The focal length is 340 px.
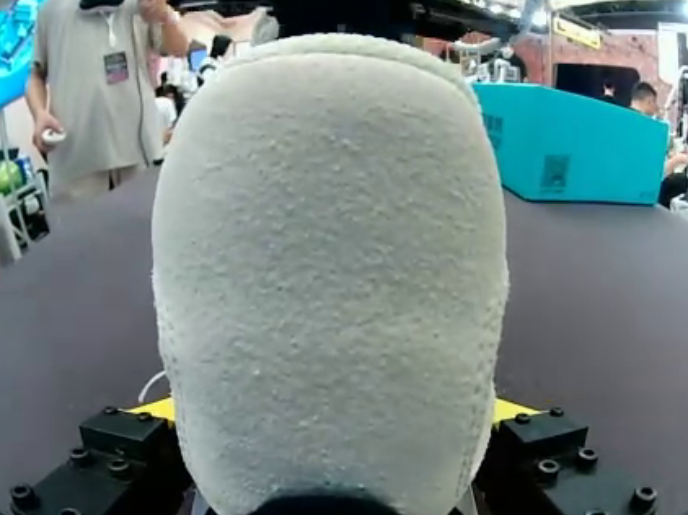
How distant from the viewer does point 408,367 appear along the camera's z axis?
0.050 metres

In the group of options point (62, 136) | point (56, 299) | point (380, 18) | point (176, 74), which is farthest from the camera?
point (176, 74)

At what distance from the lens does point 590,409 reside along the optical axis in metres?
0.117

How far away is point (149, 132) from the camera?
0.877m

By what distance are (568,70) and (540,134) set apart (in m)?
6.069

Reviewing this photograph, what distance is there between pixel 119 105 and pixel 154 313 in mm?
921

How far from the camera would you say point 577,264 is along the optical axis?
23.5 centimetres

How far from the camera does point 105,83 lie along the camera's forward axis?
718 mm

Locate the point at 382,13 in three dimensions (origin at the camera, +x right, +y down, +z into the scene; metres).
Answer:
(0.015, -0.094, 0.107)

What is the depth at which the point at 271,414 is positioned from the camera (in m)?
0.048

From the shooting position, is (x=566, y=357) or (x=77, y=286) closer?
(x=566, y=357)

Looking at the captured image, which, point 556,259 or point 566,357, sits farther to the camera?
point 556,259

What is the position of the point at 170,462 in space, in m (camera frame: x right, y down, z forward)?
(-0.043, 0.050, 0.066)

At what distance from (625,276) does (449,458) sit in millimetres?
272

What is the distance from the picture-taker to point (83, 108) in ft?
2.265

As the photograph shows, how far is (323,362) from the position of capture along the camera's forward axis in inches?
1.93

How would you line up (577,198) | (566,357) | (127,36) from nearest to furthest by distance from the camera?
(566,357)
(577,198)
(127,36)

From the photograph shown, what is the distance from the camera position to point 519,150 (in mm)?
373

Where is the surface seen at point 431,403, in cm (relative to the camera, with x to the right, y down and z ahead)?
(1.4, 2.3, 5.0)

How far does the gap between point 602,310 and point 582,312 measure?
1.8 cm

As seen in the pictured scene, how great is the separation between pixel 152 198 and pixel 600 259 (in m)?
0.558

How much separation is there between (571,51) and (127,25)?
251.27 inches

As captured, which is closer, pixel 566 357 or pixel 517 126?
pixel 566 357
